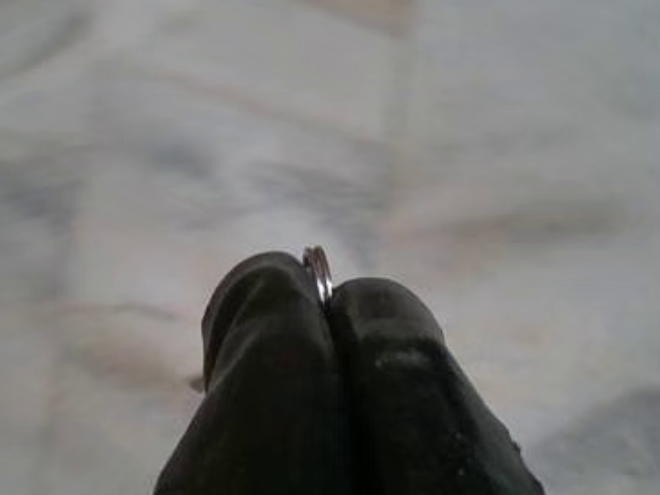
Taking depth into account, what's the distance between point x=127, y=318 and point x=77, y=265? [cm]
7.1
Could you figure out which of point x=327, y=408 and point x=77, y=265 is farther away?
point x=77, y=265
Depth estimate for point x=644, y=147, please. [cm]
79.8
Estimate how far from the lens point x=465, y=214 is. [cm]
73.5
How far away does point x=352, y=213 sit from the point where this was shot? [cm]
70.4
